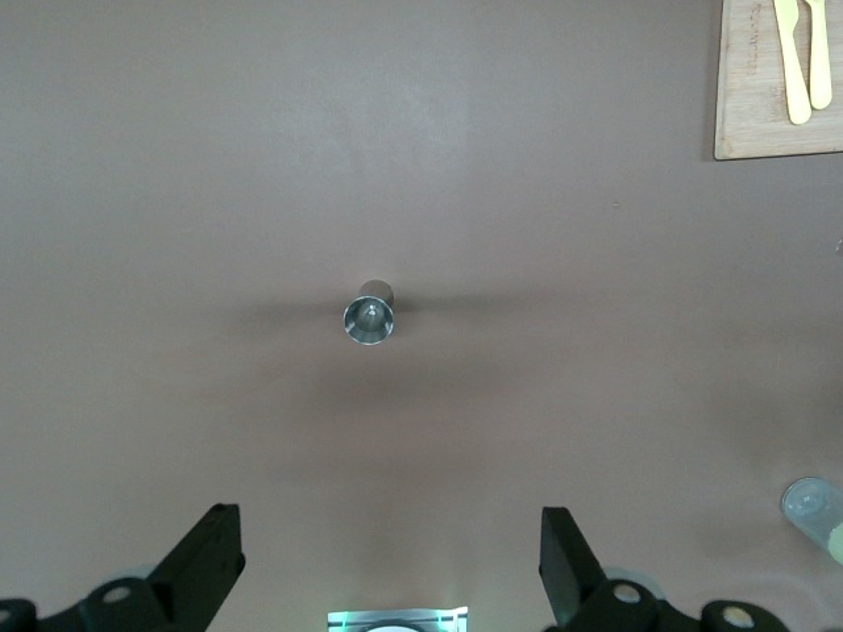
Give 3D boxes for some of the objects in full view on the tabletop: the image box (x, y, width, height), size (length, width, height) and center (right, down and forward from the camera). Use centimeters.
1. small metal cup: [344, 280, 50, 65]; [4.8, 4.5, 10.7]; [-5.3, -0.8, 54.9] cm

